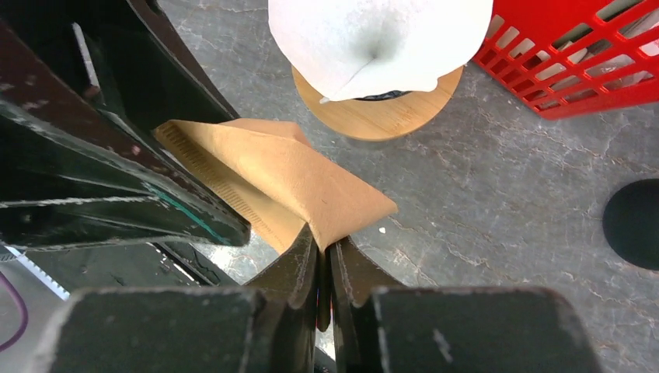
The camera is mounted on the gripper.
> What is the distance between the spot at pixel (632,201) and the spot at pixel (164,88), measured point to point? Report lengths in centimeters. Return JSON.
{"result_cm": 40.7}
> distance camera the spot at pixel (151,93)
Report lengths in centimeters. Return JSON.
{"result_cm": 13.6}
> How far is the spot at pixel (75,104) from me, looking through this camera? Report lengths in centimeters. Return JSON.
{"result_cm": 8.9}
> camera to the spot at pixel (255,266) longer than camera to the spot at pixel (140,137)? Return JSON.
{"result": true}
> Which sits closer to the camera, the spot at pixel (164,88) or the spot at pixel (292,33), in this frame? Return JSON.
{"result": "spot at pixel (164,88)"}
> Work out how far the spot at pixel (292,33) is from the spot at pixel (151,93). Report lengths in centimeters. Return JSON.
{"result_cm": 7.2}
> What's the z-distance of the spot at pixel (632,201) from the camera? Report lengths in centimeters. Return JSON.
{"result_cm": 31.9}
